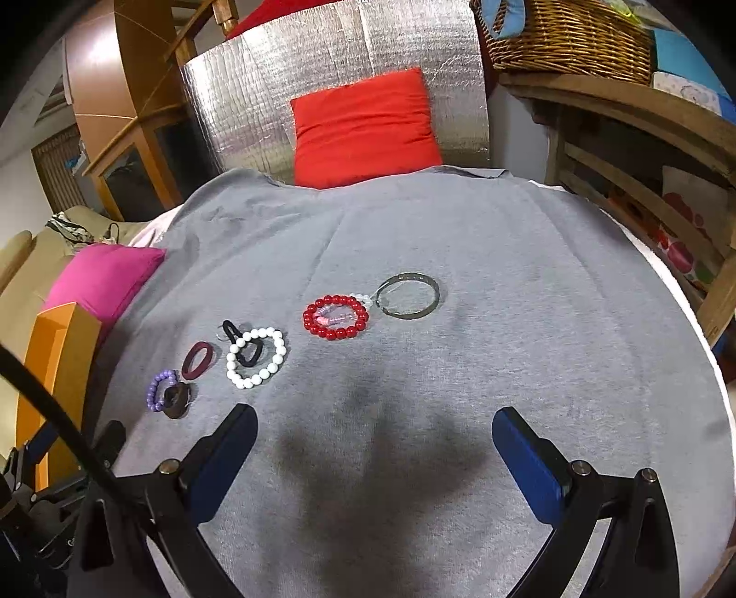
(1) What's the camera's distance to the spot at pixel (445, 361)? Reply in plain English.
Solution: The spot at pixel (445, 361) appears at a camera distance of 219 millimeters.
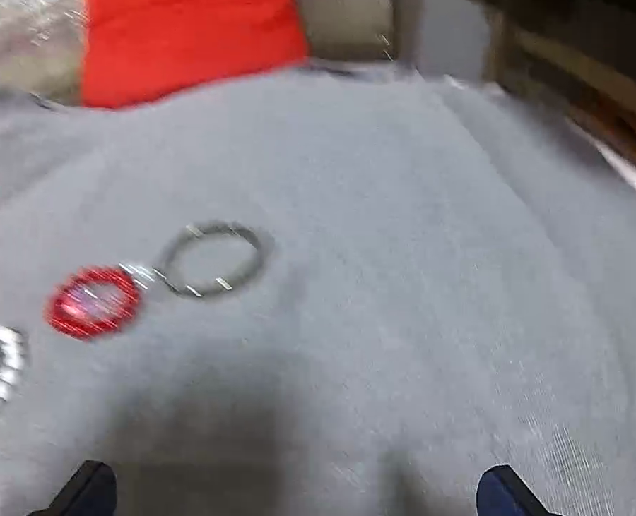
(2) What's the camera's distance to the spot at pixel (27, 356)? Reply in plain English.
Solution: The spot at pixel (27, 356) appears at a camera distance of 207 millimeters.
